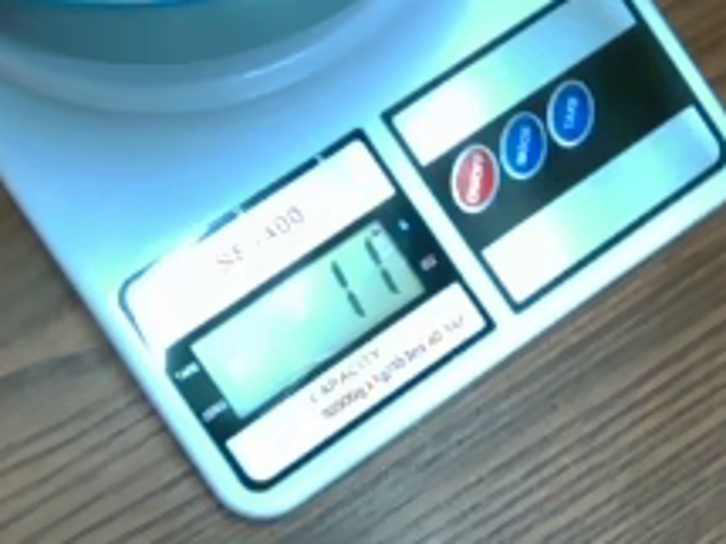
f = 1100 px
> Please tell me the depth of the spot at pixel column 697, row 150 as seen from the camera. Measure in inches. Reply in plain English.
About 10.5 in from the camera.
> Please tell me the depth of the spot at pixel column 427, row 157 as seen from the camera. Measure in inches. Reply in plain English.
About 10.1 in from the camera.
> Please tell me the depth of the spot at pixel column 217, row 288 as seen from the camera. Measure in inches. Reply in plain English.
About 9.6 in from the camera.
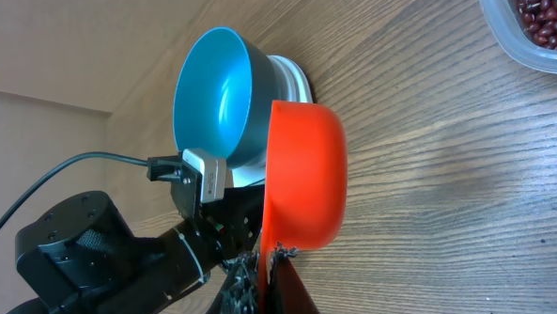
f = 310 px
> Please tell me the depth of the spot at pixel column 301, row 4 as seen from the camera. Measure in inches. Reply in plain English.
About 15.4 in from the camera.
> Please tell me the depth of the spot at pixel column 51, row 260 as seen from the camera. Measure in inches. Reply in plain English.
About 8.0 in from the camera.
> Please tell me the depth of the spot at pixel column 41, row 295 as seen from the camera. Measure in inches. Reply in plain English.
About 8.1 in from the camera.
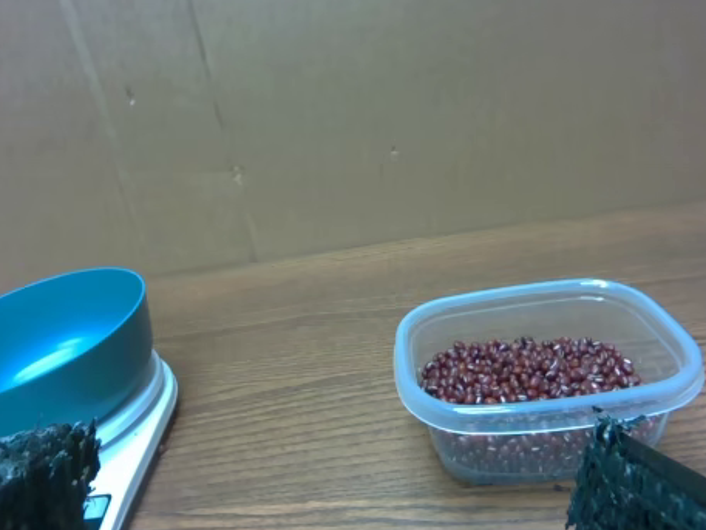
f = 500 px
> Please tell me the depth of the spot at pixel column 28, row 462 as seen from the camera. Measure in inches. Reply in plain English.
About 2.9 in from the camera.
> Please tell me the depth of the spot at pixel column 603, row 383 as seen from the camera. Measure in inches. Reply in plain English.
About 11.6 in from the camera.
> Please tell me the depth of the spot at pixel column 410, row 269 as seen from the camera. Measure in inches. Reply in plain English.
About 21.9 in from the camera.
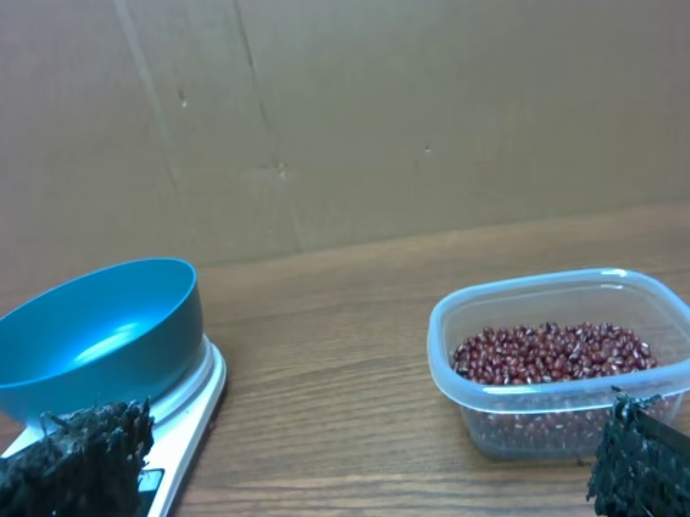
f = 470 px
> Please tell me the depth of the spot at pixel column 355, row 244 as seen from the camera. Measure in inches. Reply in plain English.
About 25.1 in from the camera.
> Please tell me the depth of the spot at pixel column 686, row 118 as seen from the camera. Measure in inches. Reply in plain English.
About 20.4 in from the camera.
> Please tell me the depth of the spot at pixel column 161, row 415 as seen from the camera. Measure in inches. Reply in plain English.
About 13.8 in from the camera.
